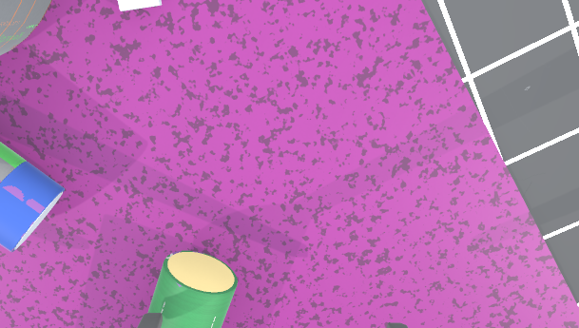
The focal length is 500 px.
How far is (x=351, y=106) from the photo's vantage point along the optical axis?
0.165m

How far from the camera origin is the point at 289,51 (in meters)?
0.159

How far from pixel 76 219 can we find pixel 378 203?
0.106 m

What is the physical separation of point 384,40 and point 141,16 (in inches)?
2.97

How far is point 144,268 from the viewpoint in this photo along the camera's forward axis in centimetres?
17.8

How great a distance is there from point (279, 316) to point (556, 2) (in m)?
0.138

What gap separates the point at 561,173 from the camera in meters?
0.178

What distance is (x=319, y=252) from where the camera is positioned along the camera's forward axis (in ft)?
0.592

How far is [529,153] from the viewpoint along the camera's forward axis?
17.5cm

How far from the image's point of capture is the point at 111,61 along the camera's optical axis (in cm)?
15.6

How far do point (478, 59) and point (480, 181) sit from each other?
0.041m

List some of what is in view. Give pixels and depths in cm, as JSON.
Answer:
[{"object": "battery", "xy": [186, 325], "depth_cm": 15.6}]

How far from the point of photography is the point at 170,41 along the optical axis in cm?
15.5

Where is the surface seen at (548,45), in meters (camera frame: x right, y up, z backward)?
(0.080, 0.037, -0.165)

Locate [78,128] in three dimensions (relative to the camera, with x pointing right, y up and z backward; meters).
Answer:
(-0.070, 0.012, -0.161)
